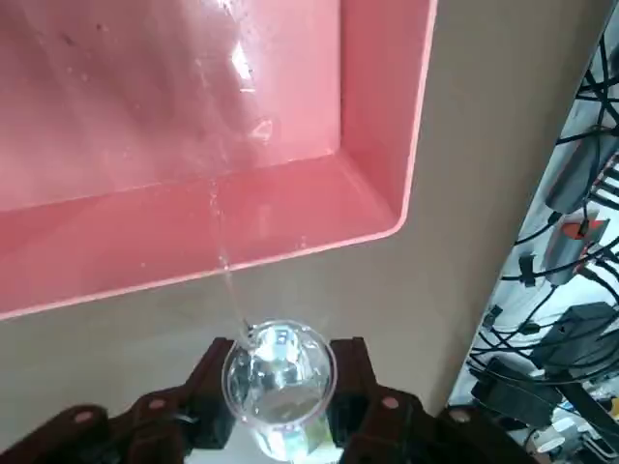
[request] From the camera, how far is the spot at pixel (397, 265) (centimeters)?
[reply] Around 43.5 centimeters.
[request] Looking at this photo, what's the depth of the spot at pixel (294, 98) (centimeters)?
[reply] The spot at pixel (294, 98) sits about 27.5 centimeters away.
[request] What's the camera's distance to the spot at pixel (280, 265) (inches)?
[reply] 15.1 inches or so.
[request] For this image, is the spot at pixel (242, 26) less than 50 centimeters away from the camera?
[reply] Yep
